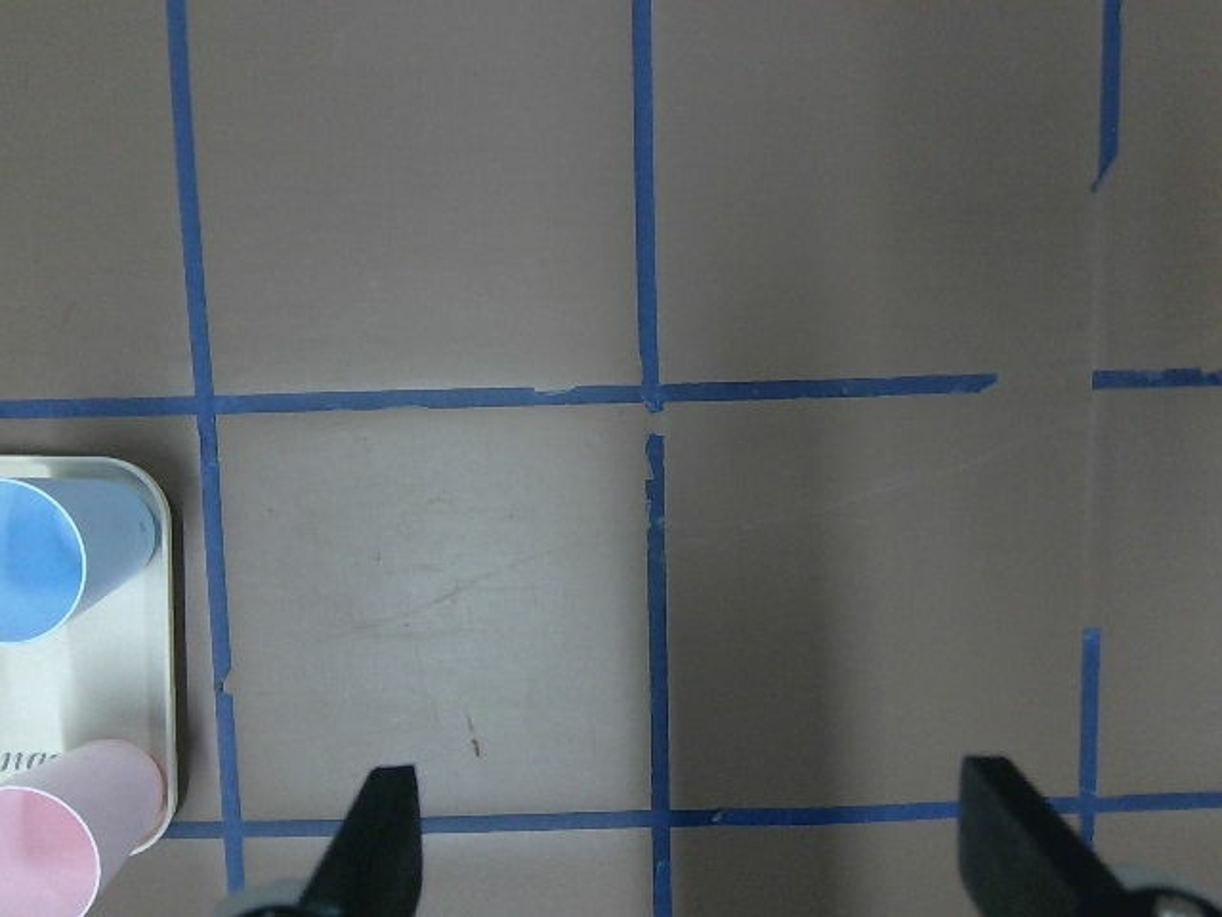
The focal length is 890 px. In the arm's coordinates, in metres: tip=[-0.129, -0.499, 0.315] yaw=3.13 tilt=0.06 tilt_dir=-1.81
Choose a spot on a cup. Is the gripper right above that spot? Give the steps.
Cup: at (79, 535)
Where the gripper would land: (636, 534)
Offset right in the image ≈ -0.252 m
Offset up in the image ≈ 0.017 m
Image right, in the arm's axes = (cos(yaw), sin(yaw)) = (cos(3.13), sin(3.13)) = (-1.000, 0.012)
Image up, in the arm's axes = (-sin(yaw), cos(yaw)) = (-0.012, -1.000)
Move = offset right * image right + offset up * image up = -0.252 * (-1.000, 0.012) + 0.017 * (-0.012, -1.000) = (0.252, -0.020) m
New position = tip + move = (-0.129, -0.499) + (0.252, -0.020) = (0.123, -0.519) m
Length of the move = sqrt(0.252^2 + (-0.020)^2) = 0.253 m
Lined up (within 0.02 m)? 0.253 >= 0.02, so no
